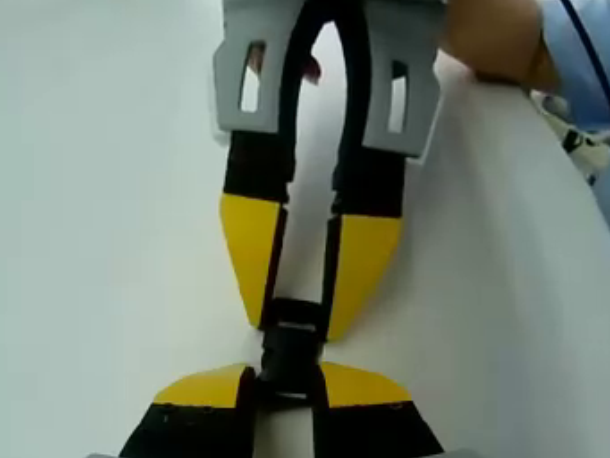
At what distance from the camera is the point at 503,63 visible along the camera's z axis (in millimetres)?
280

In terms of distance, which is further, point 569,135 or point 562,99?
point 569,135

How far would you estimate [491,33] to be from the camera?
256 mm

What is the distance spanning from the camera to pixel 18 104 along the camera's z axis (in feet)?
0.805

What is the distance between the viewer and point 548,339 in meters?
0.146

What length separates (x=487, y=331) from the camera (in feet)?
0.488

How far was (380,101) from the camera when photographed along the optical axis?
0.122m

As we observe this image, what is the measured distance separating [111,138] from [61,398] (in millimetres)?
168

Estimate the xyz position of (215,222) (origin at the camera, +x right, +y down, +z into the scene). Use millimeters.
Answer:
(-43, -3, 180)

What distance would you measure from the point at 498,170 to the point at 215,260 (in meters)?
0.183

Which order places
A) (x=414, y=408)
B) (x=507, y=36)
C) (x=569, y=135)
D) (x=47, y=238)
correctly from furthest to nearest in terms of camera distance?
(x=569, y=135) > (x=507, y=36) > (x=47, y=238) > (x=414, y=408)

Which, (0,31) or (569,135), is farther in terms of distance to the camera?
(569,135)

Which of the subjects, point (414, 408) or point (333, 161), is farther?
point (333, 161)

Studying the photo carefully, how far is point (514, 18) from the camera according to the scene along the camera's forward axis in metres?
0.243

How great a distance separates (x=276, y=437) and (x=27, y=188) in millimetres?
195

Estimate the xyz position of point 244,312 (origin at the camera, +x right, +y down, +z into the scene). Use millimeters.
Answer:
(-24, 34, 150)

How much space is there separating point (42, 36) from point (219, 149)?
0.386 m

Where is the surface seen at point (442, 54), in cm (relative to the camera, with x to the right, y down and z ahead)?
(14.9, -17.8, 35.0)

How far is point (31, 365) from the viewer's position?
0.118 metres

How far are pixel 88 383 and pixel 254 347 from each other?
0.221 feet

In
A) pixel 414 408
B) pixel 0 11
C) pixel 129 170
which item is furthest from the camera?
pixel 0 11

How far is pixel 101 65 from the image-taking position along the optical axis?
293 millimetres

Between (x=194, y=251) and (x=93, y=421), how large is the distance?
88 millimetres
